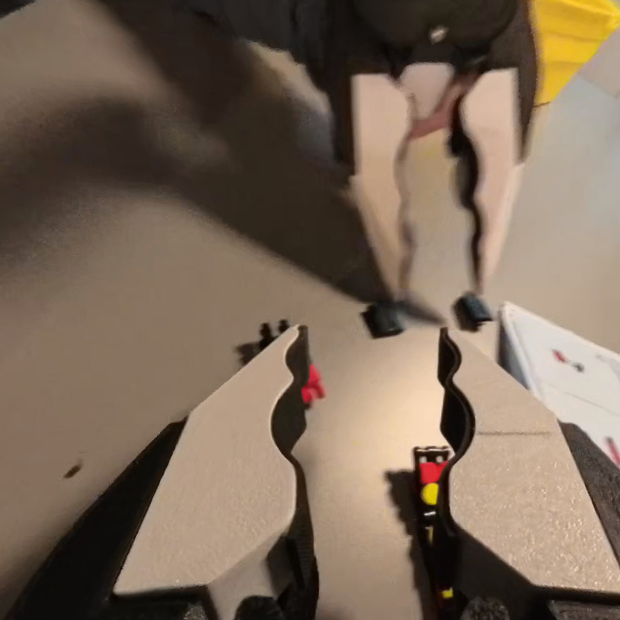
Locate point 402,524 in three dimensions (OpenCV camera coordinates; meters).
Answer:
(0.035, 0.082, 0.156)

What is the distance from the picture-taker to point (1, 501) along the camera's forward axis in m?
0.131

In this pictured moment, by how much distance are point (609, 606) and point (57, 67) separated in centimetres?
31.4

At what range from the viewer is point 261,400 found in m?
0.100

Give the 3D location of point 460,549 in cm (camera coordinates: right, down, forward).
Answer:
(2.4, 3.8, 6.3)

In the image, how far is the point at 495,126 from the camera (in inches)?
8.15

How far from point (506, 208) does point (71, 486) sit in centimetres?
21.0

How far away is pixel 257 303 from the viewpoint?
20.5 centimetres

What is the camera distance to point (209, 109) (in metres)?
0.288

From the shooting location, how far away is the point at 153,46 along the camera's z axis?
0.309 meters

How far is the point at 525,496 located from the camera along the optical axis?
68mm

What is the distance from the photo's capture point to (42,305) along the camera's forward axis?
174 mm

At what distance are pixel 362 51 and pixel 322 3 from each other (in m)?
0.059

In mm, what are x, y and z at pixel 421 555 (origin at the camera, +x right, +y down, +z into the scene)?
(42, 92, 150)

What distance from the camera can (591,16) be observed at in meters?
0.411
